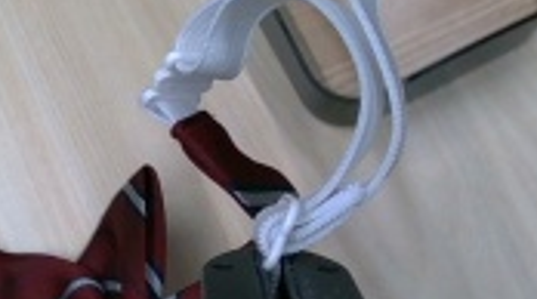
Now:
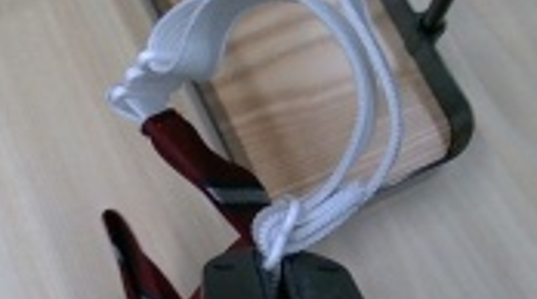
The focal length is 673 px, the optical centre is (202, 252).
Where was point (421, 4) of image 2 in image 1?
out of view
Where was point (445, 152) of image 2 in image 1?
out of view
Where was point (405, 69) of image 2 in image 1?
out of view
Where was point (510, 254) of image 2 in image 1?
out of view
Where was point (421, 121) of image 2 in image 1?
out of view
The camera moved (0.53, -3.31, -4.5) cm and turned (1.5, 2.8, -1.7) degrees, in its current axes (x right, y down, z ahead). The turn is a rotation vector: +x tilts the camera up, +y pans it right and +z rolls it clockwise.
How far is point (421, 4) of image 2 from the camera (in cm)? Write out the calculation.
In image 1: out of view, so can't triangulate
Estimated depth: about 31.3 cm
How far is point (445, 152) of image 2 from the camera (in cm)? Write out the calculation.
In image 1: out of view, so can't triangulate
Estimated depth: about 29.0 cm
